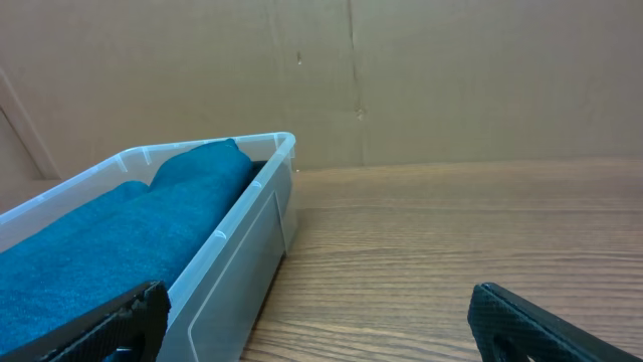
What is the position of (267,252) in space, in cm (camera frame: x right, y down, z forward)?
(-5.6, 8.1, 36.2)

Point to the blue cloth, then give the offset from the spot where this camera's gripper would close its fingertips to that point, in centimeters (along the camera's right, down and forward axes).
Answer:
(112,236), offset (-16.6, 1.1, 16.5)

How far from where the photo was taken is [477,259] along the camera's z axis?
0.367 m

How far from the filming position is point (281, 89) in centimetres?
63.7

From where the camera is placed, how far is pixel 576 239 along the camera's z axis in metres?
0.370

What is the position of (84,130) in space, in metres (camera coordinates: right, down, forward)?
(-0.572, -0.121, 0.790)

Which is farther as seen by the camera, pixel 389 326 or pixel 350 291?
pixel 350 291

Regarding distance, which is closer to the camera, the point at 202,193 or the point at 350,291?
the point at 202,193

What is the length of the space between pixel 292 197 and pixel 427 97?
0.313 metres

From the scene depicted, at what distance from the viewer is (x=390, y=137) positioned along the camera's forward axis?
626mm

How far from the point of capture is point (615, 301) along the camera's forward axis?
294 mm

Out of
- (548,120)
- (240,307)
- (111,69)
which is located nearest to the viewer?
(240,307)

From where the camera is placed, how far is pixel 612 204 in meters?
0.418

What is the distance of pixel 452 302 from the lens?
12.65 inches

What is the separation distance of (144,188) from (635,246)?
1.848 feet

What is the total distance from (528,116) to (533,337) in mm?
595

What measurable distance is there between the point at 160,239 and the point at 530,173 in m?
0.543

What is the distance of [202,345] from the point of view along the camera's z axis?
0.742 feet
